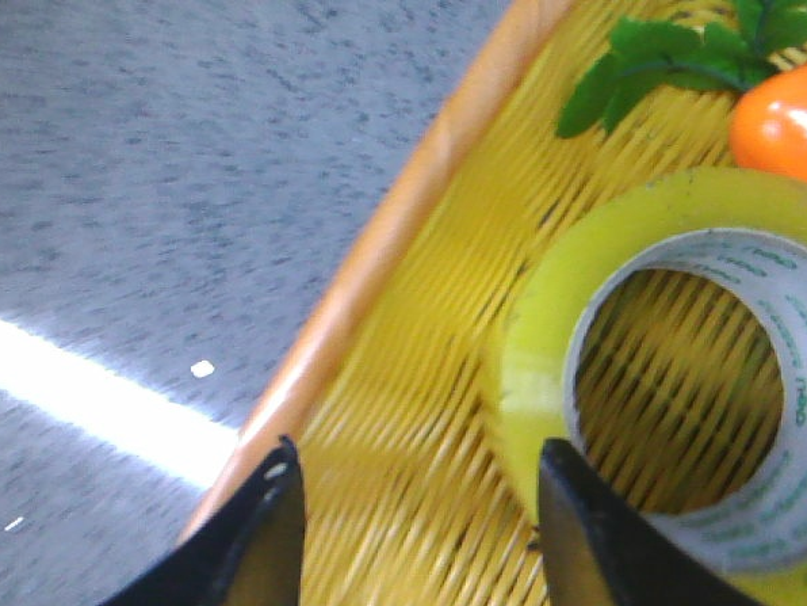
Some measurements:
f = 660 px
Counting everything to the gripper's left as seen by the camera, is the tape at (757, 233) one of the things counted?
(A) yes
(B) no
(B)
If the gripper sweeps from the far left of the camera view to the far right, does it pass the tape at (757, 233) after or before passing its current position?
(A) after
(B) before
(A)
